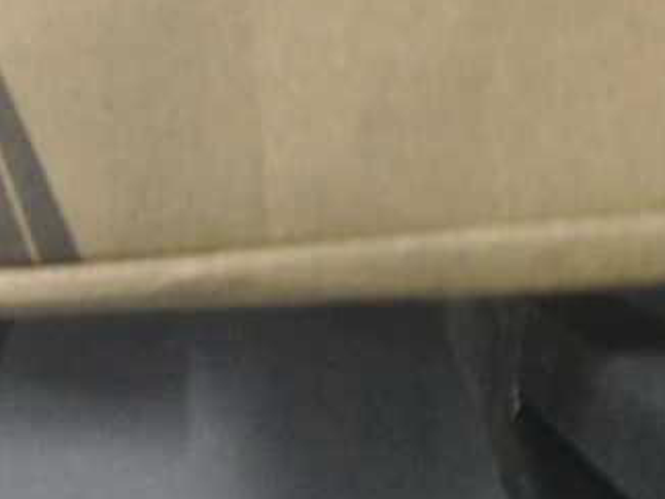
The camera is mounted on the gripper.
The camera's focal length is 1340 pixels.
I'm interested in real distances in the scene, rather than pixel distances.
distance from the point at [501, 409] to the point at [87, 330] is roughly 6.7cm
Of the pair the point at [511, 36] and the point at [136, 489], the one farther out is the point at [136, 489].
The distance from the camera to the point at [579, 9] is 8.8cm.
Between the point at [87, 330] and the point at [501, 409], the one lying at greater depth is the point at [87, 330].
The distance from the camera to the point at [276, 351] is 18.1cm.
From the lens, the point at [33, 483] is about 18.1cm away.
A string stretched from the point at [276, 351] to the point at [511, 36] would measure 9.8cm.
